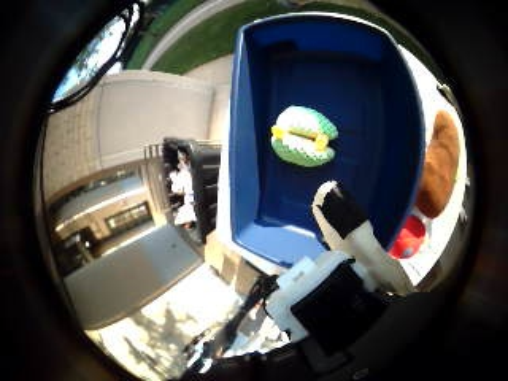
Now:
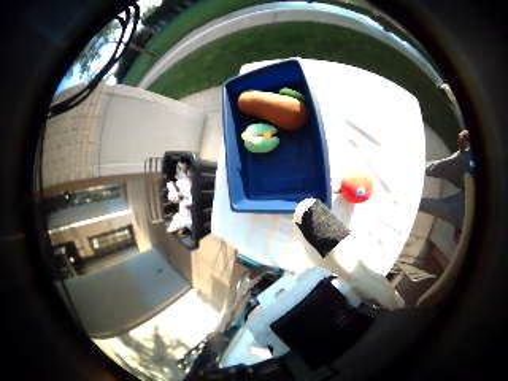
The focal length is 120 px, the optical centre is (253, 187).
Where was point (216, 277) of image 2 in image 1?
[227, 253]
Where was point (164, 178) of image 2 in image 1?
[166, 167]
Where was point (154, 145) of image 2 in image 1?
[157, 128]
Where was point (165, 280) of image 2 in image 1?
[178, 254]
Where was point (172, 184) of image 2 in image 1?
[174, 175]
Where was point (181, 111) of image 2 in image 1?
[186, 87]
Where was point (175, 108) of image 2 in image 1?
[179, 85]
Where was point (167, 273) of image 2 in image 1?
[180, 248]
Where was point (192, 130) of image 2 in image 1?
[200, 106]
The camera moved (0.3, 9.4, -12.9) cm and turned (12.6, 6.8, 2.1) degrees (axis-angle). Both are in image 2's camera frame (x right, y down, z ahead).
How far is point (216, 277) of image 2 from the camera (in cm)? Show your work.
Match in image 1: (227, 253)
Lens distortion: too large to triangulate
Estimated depth ≈ 176.8 cm
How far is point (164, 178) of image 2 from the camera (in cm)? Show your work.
Match in image 1: (166, 167)
Lens distortion: too large to triangulate
Estimated depth ≈ 68.7 cm
